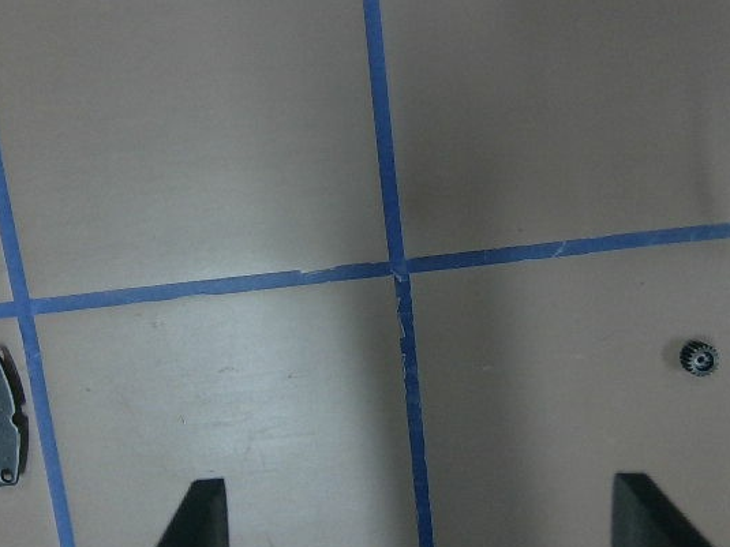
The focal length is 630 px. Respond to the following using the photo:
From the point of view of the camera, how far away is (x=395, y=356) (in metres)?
0.417

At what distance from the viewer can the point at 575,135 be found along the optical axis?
396 mm

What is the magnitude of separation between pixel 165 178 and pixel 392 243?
147 mm

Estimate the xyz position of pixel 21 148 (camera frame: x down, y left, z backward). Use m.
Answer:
(-0.077, 0.211, -0.387)

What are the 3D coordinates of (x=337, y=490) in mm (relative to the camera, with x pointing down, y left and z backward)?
(147, 18, -431)

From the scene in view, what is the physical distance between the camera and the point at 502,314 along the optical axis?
0.414 meters

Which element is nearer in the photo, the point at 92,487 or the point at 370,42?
the point at 370,42

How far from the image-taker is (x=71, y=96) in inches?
15.08

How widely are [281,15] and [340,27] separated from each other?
3.6 cm

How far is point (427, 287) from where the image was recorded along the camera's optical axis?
0.410 meters

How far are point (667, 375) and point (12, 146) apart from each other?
1.461 ft

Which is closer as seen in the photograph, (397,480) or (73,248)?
(73,248)

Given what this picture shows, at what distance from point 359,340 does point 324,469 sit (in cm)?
9.3

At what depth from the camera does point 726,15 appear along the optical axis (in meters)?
0.387

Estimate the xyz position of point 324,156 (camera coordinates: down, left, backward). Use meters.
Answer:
(-0.073, 0.026, -0.394)

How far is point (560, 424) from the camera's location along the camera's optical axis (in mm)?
428

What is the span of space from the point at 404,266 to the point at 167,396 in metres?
0.177

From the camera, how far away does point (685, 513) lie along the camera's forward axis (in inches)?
17.42

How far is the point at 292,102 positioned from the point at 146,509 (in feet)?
0.939

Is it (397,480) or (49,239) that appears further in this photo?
(397,480)

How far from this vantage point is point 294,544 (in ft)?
1.434
